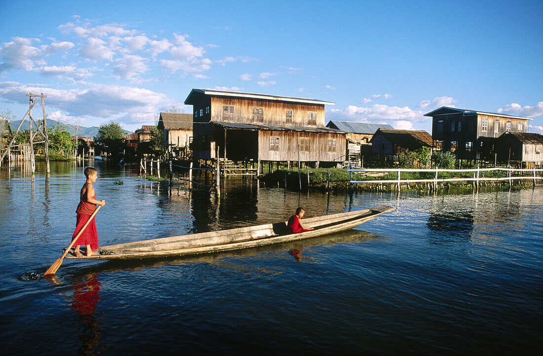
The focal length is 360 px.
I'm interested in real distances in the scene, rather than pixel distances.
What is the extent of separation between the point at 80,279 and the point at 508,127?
172 ft

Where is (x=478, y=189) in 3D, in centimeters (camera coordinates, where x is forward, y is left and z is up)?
(3045, -1774, -95)

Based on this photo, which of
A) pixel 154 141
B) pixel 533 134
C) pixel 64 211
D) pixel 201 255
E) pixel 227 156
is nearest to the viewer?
pixel 201 255

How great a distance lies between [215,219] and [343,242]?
5.49 metres

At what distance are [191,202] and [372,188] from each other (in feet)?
45.6

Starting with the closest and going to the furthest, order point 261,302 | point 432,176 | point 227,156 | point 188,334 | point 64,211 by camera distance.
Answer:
point 188,334, point 261,302, point 64,211, point 432,176, point 227,156

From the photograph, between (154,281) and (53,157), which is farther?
(53,157)

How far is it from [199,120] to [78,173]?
13289 millimetres

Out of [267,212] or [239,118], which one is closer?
[267,212]

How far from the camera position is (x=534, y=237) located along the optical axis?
12.6 m

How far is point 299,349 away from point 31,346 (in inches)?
157

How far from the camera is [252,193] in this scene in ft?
76.0

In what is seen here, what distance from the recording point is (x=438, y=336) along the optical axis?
5848 mm

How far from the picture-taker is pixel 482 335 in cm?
592

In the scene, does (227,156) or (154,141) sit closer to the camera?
(227,156)

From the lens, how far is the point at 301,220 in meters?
11.4

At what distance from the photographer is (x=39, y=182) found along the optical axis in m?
26.1

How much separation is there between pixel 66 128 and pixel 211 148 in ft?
149

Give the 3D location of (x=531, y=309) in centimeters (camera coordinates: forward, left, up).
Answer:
(683, -500, -254)

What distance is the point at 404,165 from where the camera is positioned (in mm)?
38406

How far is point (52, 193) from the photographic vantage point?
67.1 ft

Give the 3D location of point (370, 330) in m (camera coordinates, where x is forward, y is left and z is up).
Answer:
(5.98, -1.67, -2.57)

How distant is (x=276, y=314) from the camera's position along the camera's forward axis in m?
6.41
